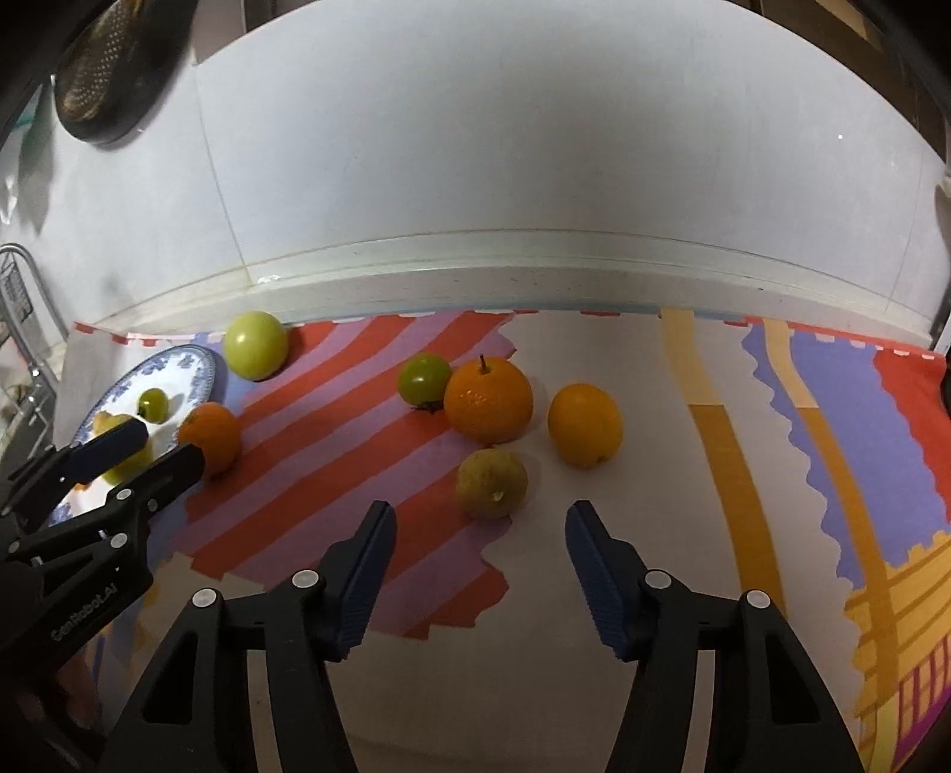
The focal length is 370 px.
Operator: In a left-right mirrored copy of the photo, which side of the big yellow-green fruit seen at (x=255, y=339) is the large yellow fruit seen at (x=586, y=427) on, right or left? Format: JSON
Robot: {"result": "left"}
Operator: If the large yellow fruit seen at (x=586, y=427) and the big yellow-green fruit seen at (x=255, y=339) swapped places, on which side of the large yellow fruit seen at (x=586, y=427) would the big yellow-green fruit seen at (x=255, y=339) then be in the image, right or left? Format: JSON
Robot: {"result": "right"}
